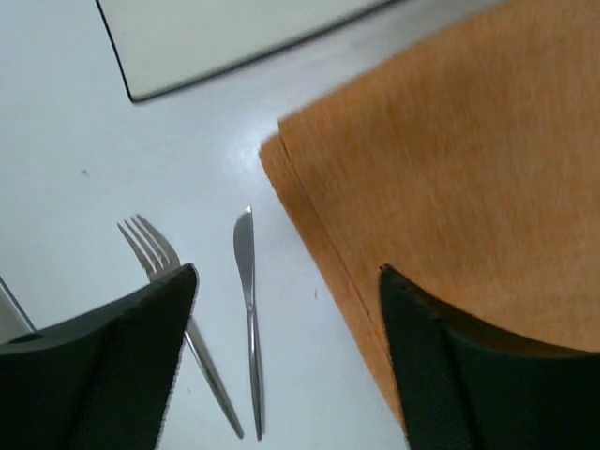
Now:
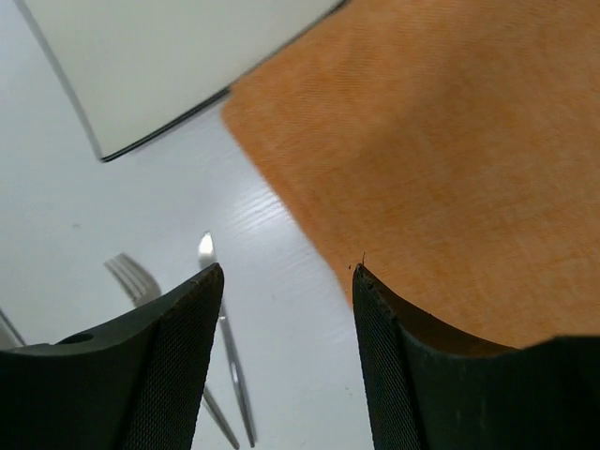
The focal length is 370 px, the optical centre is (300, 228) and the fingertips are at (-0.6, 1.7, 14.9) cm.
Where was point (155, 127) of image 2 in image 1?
[194, 73]
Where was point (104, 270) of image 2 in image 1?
[117, 231]
